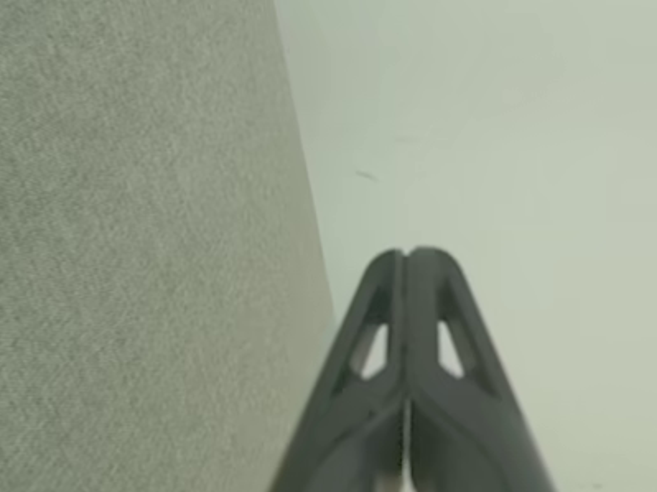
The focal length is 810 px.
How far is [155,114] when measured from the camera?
317 millimetres

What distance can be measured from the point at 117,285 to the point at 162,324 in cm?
3.8

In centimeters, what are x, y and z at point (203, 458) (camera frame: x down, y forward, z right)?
(9.1, 34.5, -5.3)

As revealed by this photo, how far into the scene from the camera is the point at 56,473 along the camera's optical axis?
242mm

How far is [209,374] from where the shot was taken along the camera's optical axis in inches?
14.10

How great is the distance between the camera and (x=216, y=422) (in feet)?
1.189

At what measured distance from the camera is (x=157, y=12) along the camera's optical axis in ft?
1.066

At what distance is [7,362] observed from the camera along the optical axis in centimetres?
22.1

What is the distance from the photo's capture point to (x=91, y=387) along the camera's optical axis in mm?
262

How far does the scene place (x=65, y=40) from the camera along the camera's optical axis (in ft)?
0.841

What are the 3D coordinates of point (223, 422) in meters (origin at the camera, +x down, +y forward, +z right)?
(0.081, 0.369, -0.048)

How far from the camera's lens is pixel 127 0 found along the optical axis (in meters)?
0.300

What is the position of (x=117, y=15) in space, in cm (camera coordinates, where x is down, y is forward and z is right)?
(-8.3, 29.2, -7.5)
